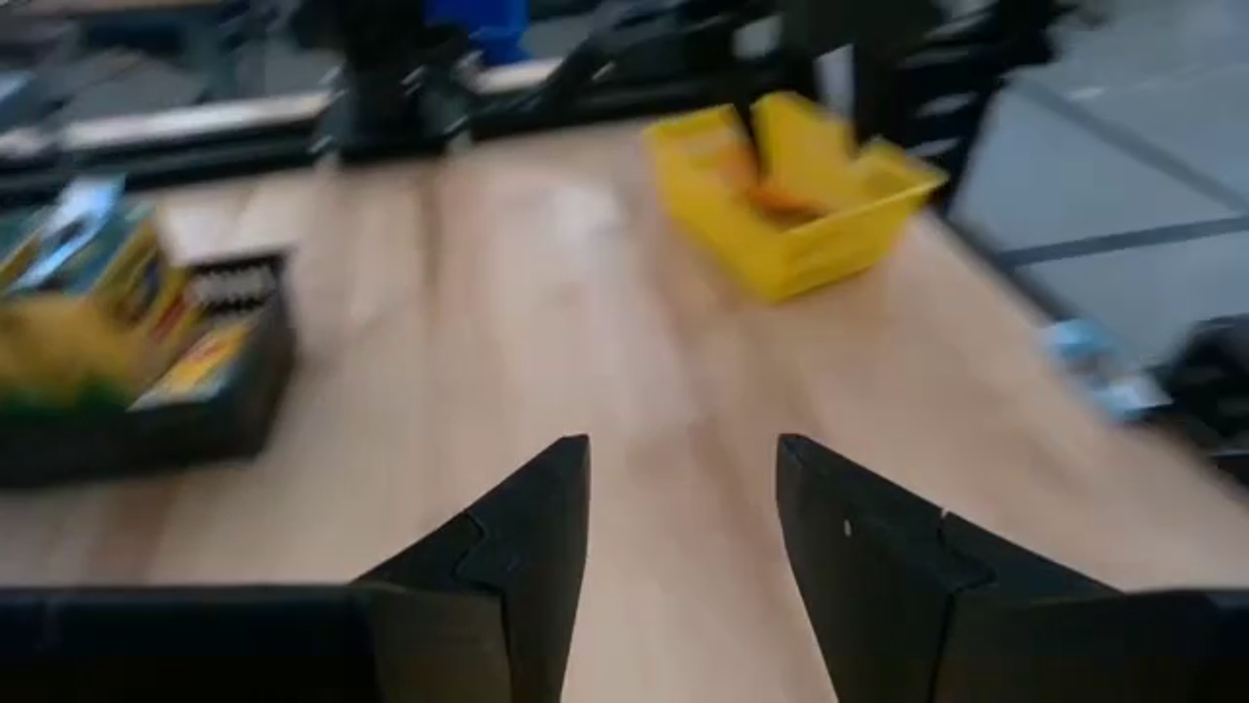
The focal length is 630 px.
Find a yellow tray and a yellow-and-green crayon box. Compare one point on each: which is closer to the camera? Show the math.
Yellow tray: pixel (695, 188), depth ≈ 37.8 cm
Yellow-and-green crayon box: pixel (98, 305), depth ≈ 24.4 cm
Depths: 24.4 < 37.8
Closer to the camera: yellow-and-green crayon box
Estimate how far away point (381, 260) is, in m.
0.419
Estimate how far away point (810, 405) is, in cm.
30.6
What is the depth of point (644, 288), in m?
0.382
